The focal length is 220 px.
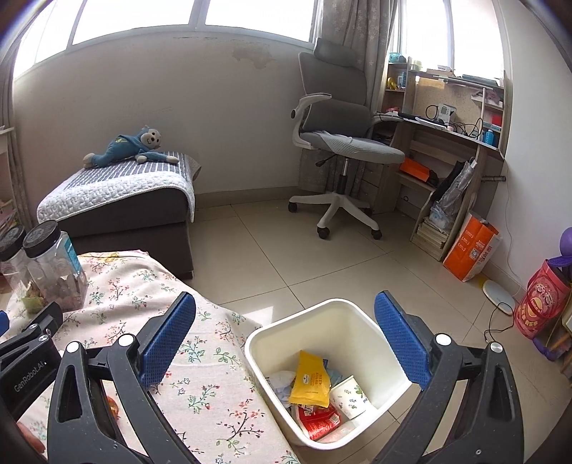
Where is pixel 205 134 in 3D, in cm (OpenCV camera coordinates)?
(-44.6, -54.3, 106.8)

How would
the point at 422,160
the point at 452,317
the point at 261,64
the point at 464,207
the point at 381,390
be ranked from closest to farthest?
the point at 381,390 → the point at 452,317 → the point at 464,207 → the point at 261,64 → the point at 422,160

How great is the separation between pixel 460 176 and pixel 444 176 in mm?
414

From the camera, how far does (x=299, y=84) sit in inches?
44.88

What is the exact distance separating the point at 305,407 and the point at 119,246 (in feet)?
2.206

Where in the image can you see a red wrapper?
(317, 419)

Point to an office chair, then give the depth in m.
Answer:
(340, 142), 0.872 m

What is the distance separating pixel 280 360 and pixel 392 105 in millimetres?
1840

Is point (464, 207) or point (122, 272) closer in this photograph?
point (122, 272)

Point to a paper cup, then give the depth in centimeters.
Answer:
(349, 396), 32.6 centimeters

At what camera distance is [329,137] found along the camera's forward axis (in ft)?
3.005

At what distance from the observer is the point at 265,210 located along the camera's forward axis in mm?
1331

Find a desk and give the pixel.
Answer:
(446, 135)

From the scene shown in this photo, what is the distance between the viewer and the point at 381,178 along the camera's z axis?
4.466ft

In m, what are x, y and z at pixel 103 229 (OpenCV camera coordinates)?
(-0.547, -0.012, 0.493)

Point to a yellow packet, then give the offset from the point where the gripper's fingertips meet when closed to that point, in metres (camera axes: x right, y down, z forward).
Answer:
[310, 379], offset (0.048, 0.257, 0.240)

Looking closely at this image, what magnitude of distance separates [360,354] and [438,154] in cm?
140.7

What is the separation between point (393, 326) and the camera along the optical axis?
87 mm

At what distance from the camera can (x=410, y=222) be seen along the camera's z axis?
1470mm

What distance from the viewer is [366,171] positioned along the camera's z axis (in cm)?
143.7

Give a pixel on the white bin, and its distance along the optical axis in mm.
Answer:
(331, 321), 403 mm

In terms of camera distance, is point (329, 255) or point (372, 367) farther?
point (329, 255)

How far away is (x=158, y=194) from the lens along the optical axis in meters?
0.530
